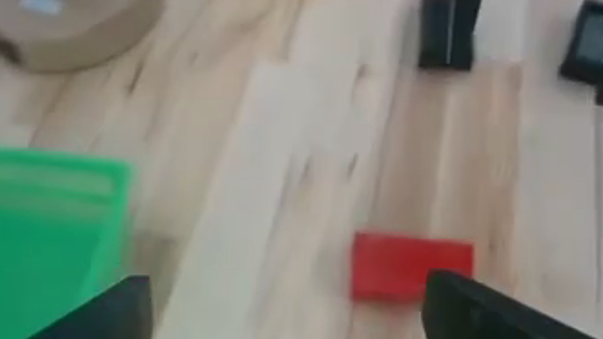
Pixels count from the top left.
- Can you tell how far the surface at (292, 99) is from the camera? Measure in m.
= 0.399
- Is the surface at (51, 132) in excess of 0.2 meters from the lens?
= yes
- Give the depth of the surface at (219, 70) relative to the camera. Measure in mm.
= 415
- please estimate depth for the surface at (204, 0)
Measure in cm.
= 45.6
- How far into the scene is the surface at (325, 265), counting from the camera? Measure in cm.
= 33.1
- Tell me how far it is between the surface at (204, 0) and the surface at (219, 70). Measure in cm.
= 7.5
